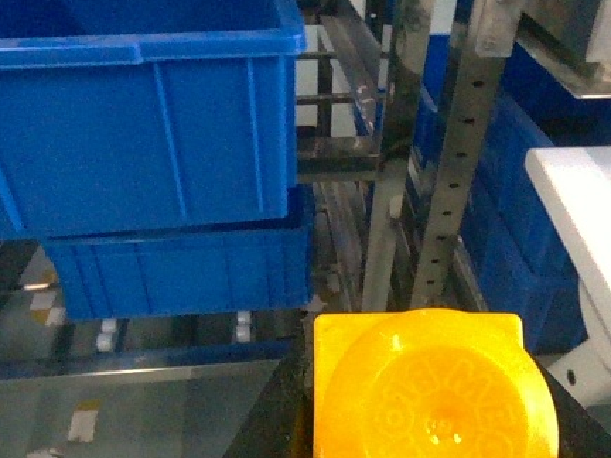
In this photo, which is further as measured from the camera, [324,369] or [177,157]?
[177,157]

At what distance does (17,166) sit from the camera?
1.506 ft

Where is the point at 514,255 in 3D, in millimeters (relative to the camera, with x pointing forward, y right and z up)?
(767, 287, -36)

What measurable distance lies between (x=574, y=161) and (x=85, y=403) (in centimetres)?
104.9

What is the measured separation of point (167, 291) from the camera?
0.980 m

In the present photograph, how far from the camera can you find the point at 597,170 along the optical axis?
20.54 inches

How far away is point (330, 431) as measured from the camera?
2.67 inches

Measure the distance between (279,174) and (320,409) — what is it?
0.423 meters

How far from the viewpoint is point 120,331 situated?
100.5 centimetres

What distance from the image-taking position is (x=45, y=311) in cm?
134.4

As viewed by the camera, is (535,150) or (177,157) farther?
(535,150)

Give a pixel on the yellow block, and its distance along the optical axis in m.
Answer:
(430,438), 0.066 m

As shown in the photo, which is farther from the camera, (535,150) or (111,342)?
(111,342)

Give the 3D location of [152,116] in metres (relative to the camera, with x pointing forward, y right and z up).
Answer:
(0.443, -0.116, 0.086)

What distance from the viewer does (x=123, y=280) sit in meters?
0.957

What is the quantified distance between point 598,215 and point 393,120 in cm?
23.9

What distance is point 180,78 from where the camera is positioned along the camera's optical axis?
427 millimetres

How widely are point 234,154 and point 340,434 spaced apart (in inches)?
16.55
